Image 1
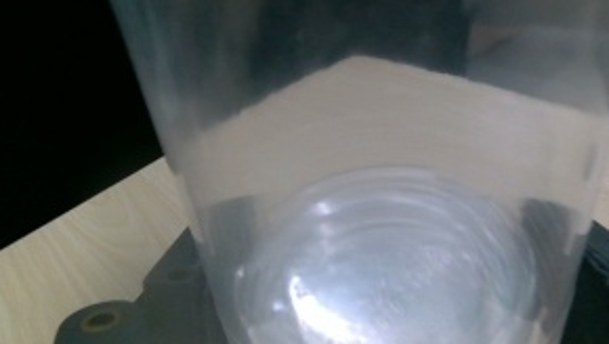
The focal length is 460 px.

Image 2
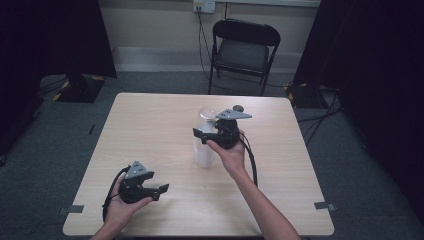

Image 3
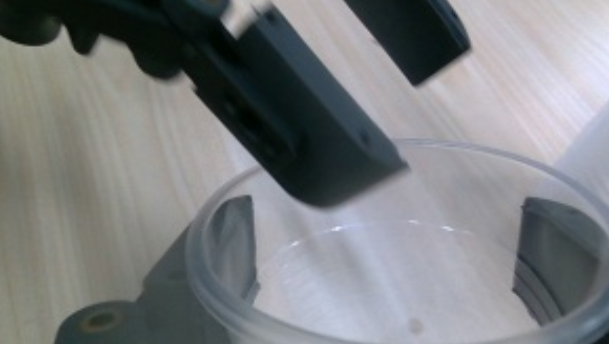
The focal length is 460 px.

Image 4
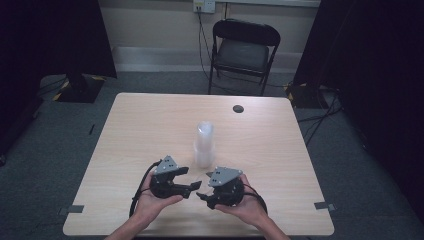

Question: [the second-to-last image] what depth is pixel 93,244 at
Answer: 189 mm

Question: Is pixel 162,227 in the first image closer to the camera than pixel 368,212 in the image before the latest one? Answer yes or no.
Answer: No

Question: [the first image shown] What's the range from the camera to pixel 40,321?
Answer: 347 mm

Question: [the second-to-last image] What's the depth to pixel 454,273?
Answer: 184 mm

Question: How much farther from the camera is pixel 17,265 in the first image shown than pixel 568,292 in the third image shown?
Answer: 320 mm

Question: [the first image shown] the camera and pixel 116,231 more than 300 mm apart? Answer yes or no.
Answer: Yes

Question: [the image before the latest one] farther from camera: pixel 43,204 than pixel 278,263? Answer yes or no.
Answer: Yes

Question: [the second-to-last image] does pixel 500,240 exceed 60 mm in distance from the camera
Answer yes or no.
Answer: Yes

